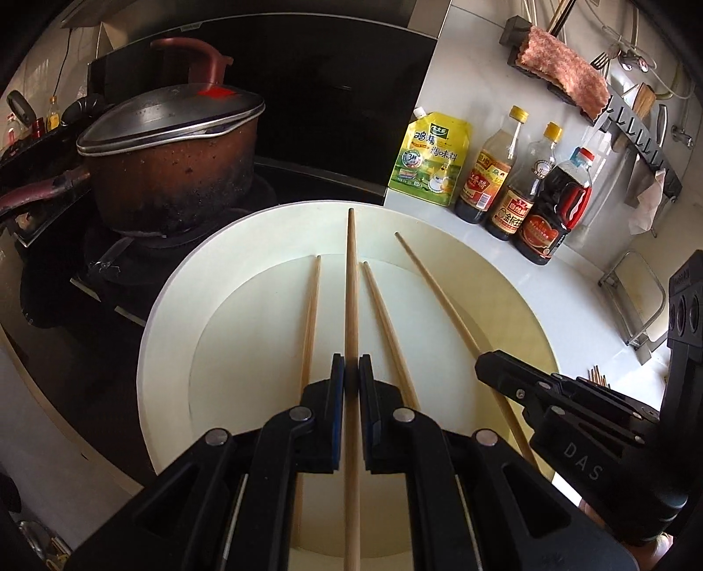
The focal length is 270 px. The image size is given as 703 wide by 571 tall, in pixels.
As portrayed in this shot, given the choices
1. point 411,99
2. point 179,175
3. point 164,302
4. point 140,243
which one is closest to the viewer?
point 164,302

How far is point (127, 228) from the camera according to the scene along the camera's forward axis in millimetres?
170

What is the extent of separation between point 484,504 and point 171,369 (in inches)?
6.49

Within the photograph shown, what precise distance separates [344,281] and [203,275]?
126 mm

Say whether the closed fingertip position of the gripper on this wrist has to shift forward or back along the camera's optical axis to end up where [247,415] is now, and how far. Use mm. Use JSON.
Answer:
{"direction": "forward", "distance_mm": 21}

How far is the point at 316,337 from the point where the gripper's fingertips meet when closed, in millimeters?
77

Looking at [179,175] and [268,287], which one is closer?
[179,175]

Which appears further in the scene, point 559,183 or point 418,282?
point 559,183

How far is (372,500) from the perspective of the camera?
131 mm

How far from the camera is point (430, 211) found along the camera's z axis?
0.46 metres

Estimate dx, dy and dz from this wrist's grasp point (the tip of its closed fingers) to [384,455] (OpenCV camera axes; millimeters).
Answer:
(10, 11, -64)

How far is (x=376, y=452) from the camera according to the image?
0.223 ft

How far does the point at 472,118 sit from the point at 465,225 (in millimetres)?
212

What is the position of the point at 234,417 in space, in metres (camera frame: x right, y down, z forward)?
(-0.074, 0.079, 0.148)

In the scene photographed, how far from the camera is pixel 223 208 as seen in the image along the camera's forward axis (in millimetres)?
218

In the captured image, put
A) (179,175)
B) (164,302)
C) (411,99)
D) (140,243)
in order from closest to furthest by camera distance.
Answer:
(164,302)
(179,175)
(140,243)
(411,99)

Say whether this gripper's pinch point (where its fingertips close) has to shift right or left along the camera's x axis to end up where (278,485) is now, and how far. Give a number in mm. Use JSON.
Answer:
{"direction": "left", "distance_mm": 17}

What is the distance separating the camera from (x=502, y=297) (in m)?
0.23

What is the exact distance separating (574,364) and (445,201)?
14.65 inches

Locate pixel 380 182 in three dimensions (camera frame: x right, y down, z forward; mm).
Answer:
(52, -197, 445)

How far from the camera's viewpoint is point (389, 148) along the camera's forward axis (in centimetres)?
39.6

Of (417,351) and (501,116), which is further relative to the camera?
(501,116)

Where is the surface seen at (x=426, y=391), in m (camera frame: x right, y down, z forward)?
(0.059, 0.075, 0.194)

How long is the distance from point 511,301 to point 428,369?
0.10 m

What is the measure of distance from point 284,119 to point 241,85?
11.3 cm

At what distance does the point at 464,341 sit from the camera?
237mm

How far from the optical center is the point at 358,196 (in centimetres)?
42.5
